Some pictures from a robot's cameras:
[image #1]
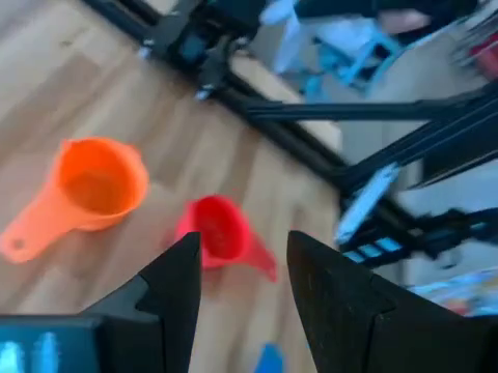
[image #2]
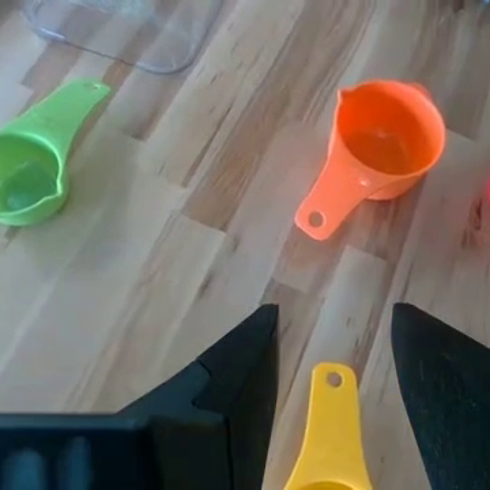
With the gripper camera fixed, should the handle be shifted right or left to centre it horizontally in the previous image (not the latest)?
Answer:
right
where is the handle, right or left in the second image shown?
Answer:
right
